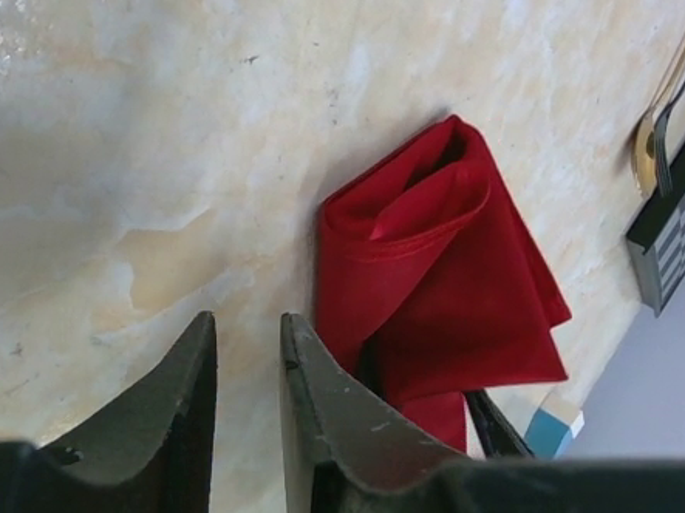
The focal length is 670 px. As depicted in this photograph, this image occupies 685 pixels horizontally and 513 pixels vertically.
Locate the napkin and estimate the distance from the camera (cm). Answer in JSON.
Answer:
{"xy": [433, 260], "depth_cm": 23.1}

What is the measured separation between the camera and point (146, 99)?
14.3cm

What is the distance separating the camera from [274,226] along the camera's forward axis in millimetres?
203

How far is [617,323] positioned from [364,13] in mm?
673

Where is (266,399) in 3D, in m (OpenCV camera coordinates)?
(-0.029, 0.054, 0.252)

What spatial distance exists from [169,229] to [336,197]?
0.206ft

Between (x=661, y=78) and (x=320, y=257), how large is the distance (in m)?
0.32

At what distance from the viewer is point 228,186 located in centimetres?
17.8

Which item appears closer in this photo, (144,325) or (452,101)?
(144,325)

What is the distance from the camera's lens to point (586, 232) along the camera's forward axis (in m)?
0.49

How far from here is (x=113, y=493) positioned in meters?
0.04

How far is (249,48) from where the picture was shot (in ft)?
0.53

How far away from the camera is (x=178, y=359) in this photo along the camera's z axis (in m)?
0.11

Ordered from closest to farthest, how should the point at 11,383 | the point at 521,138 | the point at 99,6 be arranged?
1. the point at 99,6
2. the point at 11,383
3. the point at 521,138

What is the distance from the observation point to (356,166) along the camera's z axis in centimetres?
22.2

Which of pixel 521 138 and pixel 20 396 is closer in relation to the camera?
pixel 20 396

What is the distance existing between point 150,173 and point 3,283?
0.137 feet

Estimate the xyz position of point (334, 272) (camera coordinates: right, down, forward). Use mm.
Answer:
(-3, 5, 217)
